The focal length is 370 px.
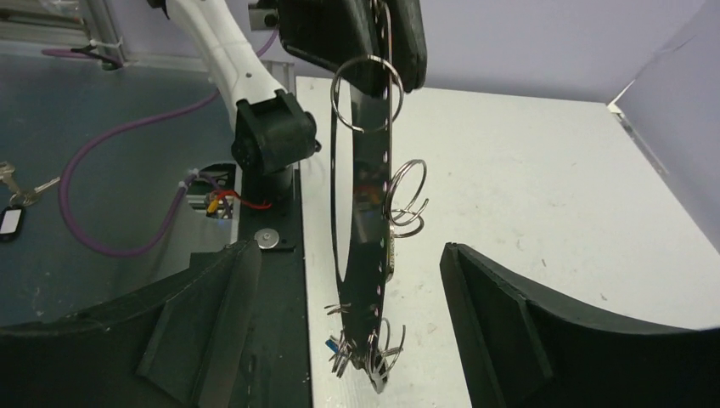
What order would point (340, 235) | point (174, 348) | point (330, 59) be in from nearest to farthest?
point (174, 348), point (330, 59), point (340, 235)

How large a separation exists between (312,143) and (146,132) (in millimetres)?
281

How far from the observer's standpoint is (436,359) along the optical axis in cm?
42.2

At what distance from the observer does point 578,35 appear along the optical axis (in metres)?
0.701

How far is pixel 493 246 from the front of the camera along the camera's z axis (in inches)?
21.02

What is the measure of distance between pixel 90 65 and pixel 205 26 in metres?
0.313

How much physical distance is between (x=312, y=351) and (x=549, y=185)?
0.489 metres

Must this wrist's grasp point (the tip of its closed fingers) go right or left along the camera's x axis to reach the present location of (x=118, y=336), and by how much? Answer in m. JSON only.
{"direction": "left", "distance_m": 0.038}

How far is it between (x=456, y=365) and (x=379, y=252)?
362mm

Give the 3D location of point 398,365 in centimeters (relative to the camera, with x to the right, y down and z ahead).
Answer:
(4.6, 18.0, 41.0)

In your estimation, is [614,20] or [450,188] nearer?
[450,188]

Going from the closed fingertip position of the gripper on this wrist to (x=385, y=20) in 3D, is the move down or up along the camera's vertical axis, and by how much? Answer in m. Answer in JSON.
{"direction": "up", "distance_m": 0.076}

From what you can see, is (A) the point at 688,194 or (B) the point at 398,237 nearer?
(B) the point at 398,237

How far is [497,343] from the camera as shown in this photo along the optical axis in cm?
9.5

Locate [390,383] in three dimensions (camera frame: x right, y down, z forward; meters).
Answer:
(0.036, 0.195, 0.397)

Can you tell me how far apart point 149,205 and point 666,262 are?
776 mm

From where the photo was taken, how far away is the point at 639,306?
523 millimetres

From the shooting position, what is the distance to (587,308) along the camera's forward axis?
3.12 inches

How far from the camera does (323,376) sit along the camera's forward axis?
388 millimetres

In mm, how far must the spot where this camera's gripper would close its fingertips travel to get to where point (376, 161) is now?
47

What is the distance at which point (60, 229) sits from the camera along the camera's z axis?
0.424m

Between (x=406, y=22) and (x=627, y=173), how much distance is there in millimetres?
772

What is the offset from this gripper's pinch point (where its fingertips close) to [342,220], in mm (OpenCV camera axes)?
(-17, 6, 361)

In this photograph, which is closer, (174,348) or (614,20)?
(174,348)

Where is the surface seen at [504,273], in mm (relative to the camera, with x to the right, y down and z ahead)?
(43, 20, 106)

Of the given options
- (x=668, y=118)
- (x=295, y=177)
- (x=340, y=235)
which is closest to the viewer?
(x=340, y=235)

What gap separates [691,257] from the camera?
60.3cm
